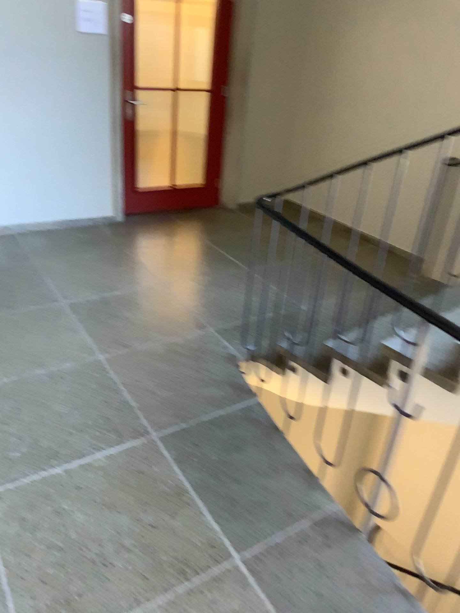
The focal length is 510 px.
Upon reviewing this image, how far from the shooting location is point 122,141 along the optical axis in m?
4.36

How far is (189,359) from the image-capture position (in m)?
2.80

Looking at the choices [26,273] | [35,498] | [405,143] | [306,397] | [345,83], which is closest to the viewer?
[35,498]

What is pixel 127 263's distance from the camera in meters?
3.86

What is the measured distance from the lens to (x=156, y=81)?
4344 millimetres

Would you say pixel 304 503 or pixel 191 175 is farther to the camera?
pixel 191 175

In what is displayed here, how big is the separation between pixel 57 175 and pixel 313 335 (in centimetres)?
251

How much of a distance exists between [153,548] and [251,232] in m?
3.31

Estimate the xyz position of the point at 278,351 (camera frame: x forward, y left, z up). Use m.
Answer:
(2.70, -0.26, -0.28)

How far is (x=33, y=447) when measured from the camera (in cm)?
209

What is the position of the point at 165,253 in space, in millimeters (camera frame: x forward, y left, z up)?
(4086, 512, 369)

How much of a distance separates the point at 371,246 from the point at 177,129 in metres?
2.07

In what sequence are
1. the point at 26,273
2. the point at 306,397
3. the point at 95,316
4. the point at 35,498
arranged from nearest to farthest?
1. the point at 35,498
2. the point at 306,397
3. the point at 95,316
4. the point at 26,273

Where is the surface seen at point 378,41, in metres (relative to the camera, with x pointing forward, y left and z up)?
(4.28, -1.25, 2.18)

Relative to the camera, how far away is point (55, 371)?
2586mm

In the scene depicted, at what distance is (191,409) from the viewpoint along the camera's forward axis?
7.95ft

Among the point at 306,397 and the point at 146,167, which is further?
the point at 146,167

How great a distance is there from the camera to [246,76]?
465 centimetres

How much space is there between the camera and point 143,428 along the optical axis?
2.27 meters

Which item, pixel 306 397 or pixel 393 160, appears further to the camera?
pixel 393 160

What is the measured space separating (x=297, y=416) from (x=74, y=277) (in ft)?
6.62

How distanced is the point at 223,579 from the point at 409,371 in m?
1.19

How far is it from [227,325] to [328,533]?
1.50 metres
